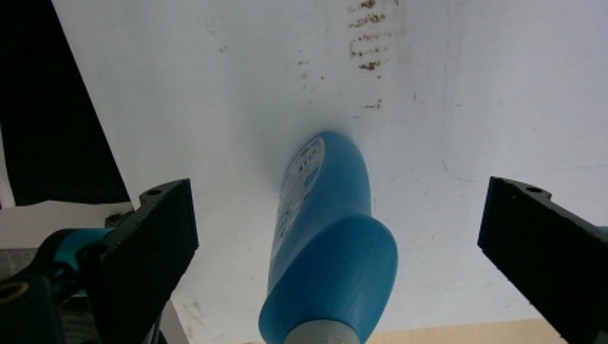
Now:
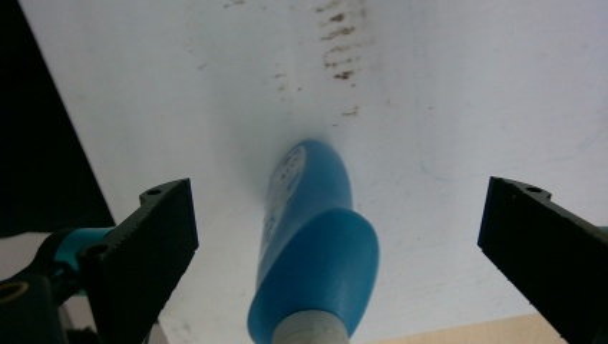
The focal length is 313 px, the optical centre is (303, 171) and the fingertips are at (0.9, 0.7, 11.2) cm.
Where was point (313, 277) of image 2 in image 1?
[329, 286]
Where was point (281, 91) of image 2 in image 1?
[303, 78]
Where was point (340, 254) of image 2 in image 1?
[358, 264]
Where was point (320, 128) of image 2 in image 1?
[341, 119]
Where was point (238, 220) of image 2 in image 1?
[252, 206]
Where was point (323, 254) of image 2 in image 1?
[340, 263]
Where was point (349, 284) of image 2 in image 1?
[365, 295]
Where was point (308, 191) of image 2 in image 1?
[326, 190]
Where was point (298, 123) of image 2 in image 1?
[319, 113]
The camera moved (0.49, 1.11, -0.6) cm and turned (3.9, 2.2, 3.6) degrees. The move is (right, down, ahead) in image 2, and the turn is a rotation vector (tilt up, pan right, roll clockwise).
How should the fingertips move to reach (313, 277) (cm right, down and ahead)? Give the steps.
In image 1: (329, 286)
Lens distortion: small
With the camera's turn undone = (329, 286) rotated by (-3.9, -2.2, -3.6) degrees = (326, 309)
Shift in y = 309 − 277 = 32 px
Pixels from centre = 309 − 171 = 138 px
Depth = (focal length × move down − pixels from centre × move ahead) ÷ shift = (313 × 1.11 − 138 × (-0.6)) ÷ 32 = (347.43 − (-82.8)) ÷ 32 = 430.23 ÷ 32 = 13.4 cm
Right of the camera = (x − centre x) × depth ÷ focal length = (313 − 303) × 13.4 ÷ 313 = 0.4 cm
Down from the camera = (y − centre y) × depth ÷ focal length = (277 − 171) × 13.4 ÷ 313 = 4.5 cm
Offset = (right, down, depth) − fingertips = (0.4, 4.5, 13.4) − (0.9, 0.7, 11.2) = (-0.5, 3.8, 2.2) cm
Would closing now pinch that exact spot? no
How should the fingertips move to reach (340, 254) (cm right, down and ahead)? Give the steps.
In image 1: (358, 264)
Lens distortion: small
With the camera's turn undone = (358, 264) rotated by (-3.9, -2.2, -3.6) degrees = (353, 284)
Shift in y = 284 − 254 = 30 px
Pixels from centre = 284 − 171 = 113 px
Depth = (focal length × move down − pixels from centre × move ahead) ÷ shift = (313 × 1.11 − 113 × (-0.6)) ÷ 30 = (347.43 − (-67.8)) ÷ 30 = 415.23 ÷ 30 = 13.8 cm
Right of the camera = (x − centre x) × depth ÷ focal length = (340 − 303) × 13.8 ÷ 313 = 1.6 cm
Down from the camera = (y − centre y) × depth ÷ focal length = (254 − 171) × 13.8 ÷ 313 = 3.7 cm
Offset = (right, down, depth) − fingertips = (1.6, 3.7, 13.8) − (0.9, 0.7, 11.2) = (0.7, 3.0, 2.6) cm
Would closing now pinch that exact spot? no
